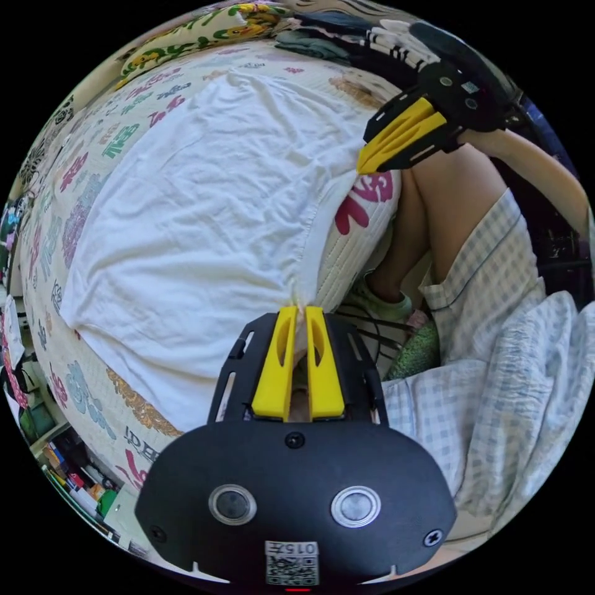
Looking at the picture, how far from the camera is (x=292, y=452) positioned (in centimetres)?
4.2

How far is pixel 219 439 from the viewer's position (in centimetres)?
4.4

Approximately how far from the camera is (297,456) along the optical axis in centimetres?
4.1

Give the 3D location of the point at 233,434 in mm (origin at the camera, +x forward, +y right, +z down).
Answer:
(46, -22, 43)

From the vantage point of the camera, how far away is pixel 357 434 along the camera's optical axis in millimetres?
46

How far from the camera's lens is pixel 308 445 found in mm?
44

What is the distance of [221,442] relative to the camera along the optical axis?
4.3cm

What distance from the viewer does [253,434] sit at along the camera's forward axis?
0.046m

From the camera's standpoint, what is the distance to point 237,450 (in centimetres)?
4.1

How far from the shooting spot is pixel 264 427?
0.159 ft
